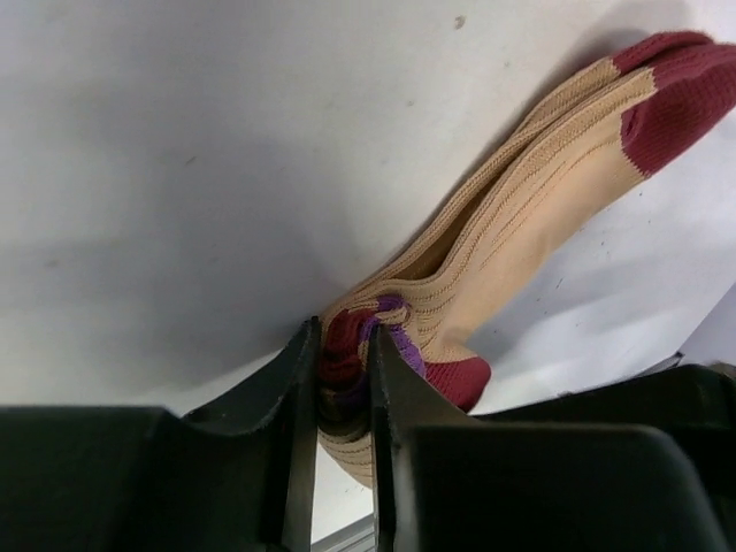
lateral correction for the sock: right 3.6 inches
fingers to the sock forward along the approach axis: 2.5 inches
